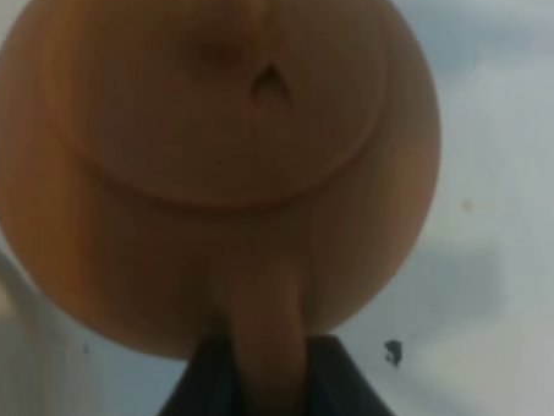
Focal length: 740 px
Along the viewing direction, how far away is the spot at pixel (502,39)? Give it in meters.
Estimated at 0.268 meters.
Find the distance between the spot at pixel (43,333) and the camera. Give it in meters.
Maybe 0.187 meters.
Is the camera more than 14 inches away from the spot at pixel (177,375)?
nope
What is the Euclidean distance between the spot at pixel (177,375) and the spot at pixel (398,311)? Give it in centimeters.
My estimate is 7.9 centimeters.
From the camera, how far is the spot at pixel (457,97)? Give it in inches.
It's roughly 10.1 inches from the lens.
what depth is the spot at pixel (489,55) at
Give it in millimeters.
Maybe 265 millimeters.
